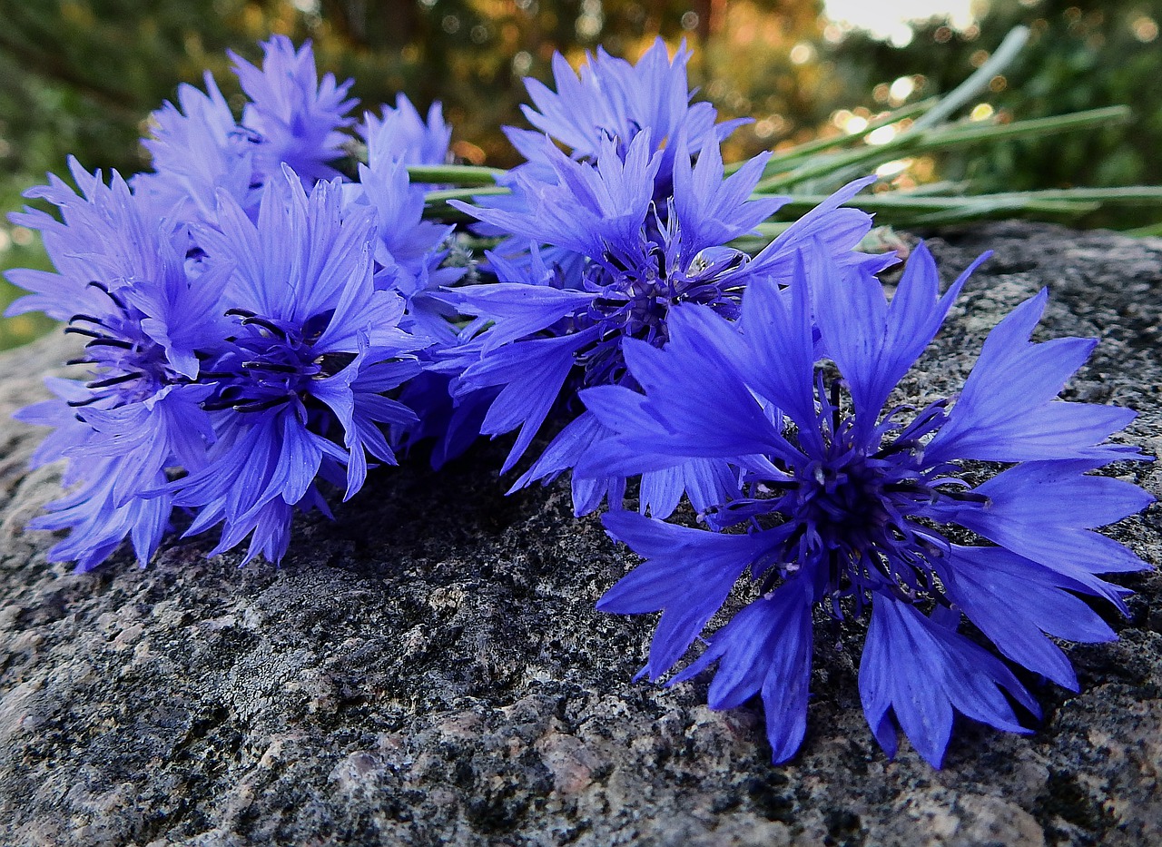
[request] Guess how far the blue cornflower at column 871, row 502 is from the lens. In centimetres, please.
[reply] It's 7.9 centimetres away.
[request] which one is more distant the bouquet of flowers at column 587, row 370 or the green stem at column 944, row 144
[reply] It's the green stem.
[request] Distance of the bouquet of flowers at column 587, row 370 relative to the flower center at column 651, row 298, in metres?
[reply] I'd say 0.010 metres.
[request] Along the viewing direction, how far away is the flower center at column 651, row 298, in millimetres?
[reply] About 89 millimetres.
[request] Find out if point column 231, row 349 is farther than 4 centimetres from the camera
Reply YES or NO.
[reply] YES.
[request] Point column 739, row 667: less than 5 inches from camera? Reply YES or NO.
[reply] YES.
